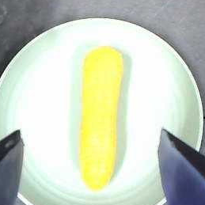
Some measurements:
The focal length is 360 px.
### Length of the corn at column 100, row 118?
A) 13.1 cm
B) 19.1 cm
A

### Say the depth of the plate at column 22, row 96.
A) 17.0 cm
B) 77.1 cm
C) 8.0 cm
D) 36.2 cm
D

### width of the corn at column 100, row 118?
A) 0.4 cm
B) 1.6 cm
C) 0.8 cm
D) 3.3 cm
D

### How far back from the lens is the corn at column 100, row 118?
A) 19.0 cm
B) 88.0 cm
C) 52.8 cm
D) 31.7 cm
D

